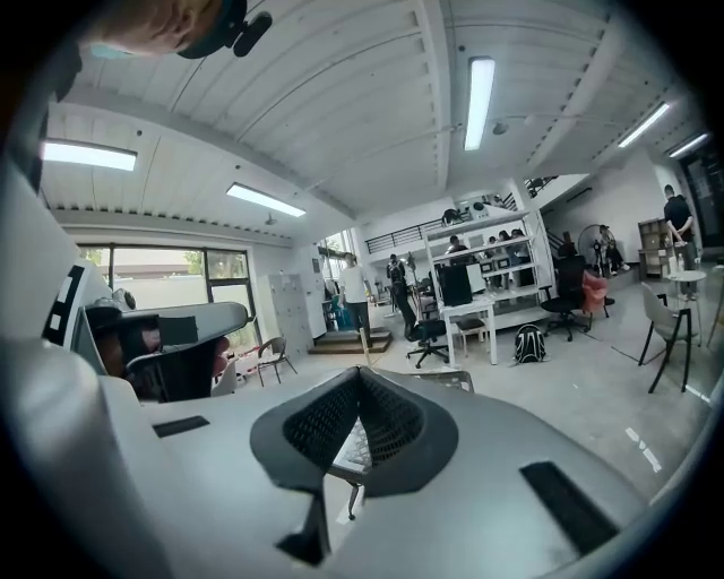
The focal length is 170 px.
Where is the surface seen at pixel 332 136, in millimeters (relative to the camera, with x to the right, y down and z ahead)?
(-321, -1589, 1442)

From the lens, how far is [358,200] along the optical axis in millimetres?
2971

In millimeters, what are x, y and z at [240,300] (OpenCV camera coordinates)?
(-2452, 280, 2996)

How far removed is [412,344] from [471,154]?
10.531 feet

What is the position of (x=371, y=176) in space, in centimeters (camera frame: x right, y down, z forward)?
(14.0, -166.2, 232.4)

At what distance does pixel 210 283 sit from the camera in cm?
250.3

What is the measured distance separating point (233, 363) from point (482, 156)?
4.18m

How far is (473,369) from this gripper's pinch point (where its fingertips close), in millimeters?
2147

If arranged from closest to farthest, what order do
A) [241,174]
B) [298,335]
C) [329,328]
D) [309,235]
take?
[241,174] < [298,335] < [309,235] < [329,328]

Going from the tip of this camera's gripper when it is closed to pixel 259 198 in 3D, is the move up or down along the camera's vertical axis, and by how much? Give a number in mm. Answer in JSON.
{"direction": "up", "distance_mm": 1064}

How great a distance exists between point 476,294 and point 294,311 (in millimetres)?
3287

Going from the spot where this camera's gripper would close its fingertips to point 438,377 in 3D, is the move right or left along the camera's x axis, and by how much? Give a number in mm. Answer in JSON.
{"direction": "right", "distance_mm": 402}

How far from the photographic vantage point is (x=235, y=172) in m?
1.50

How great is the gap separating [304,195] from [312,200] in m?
0.25

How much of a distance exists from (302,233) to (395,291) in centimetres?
284.5

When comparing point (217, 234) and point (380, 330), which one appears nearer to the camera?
point (217, 234)

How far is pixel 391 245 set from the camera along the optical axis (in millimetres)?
7222

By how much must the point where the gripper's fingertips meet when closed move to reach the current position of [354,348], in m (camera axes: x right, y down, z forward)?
(-0.134, 1.083, 2.874)

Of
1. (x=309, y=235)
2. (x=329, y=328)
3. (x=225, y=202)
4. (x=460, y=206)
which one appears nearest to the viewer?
(x=225, y=202)

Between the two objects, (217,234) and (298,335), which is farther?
(298,335)

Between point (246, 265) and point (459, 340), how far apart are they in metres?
4.29

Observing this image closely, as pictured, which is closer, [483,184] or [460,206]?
[483,184]

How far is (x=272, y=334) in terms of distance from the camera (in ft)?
9.82

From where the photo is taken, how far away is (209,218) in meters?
2.13

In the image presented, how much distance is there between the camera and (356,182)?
7.906ft

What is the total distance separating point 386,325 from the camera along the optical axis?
3854mm

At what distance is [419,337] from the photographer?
6.902 feet
